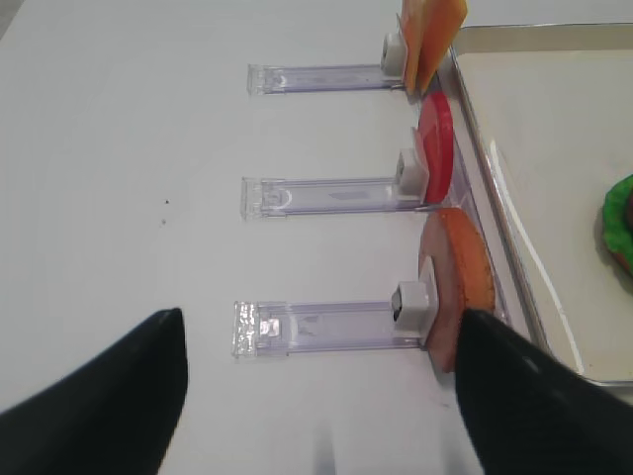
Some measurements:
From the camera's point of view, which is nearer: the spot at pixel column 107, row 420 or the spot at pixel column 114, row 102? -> The spot at pixel column 107, row 420
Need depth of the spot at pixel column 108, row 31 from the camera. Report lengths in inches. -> 21.2 in
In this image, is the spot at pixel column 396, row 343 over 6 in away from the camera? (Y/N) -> Y
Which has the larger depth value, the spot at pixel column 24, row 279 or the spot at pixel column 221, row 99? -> The spot at pixel column 221, row 99
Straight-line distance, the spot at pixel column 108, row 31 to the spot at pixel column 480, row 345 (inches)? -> 22.0 in
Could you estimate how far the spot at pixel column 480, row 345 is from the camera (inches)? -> 4.1 in
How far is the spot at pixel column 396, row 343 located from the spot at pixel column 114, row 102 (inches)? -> 13.7 in
